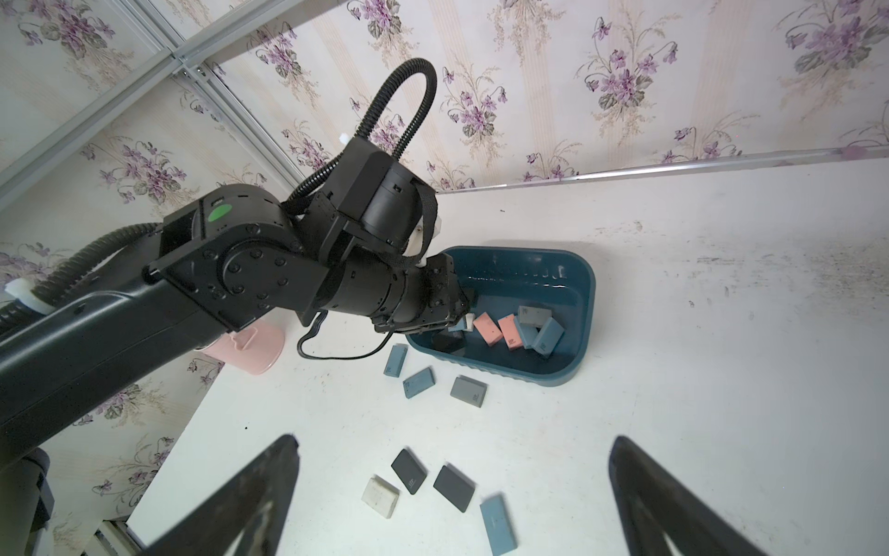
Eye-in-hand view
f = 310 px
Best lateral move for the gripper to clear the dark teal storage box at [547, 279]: left.
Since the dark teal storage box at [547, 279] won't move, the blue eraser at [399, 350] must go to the right in the image to meet it.
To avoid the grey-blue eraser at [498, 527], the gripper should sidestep left.
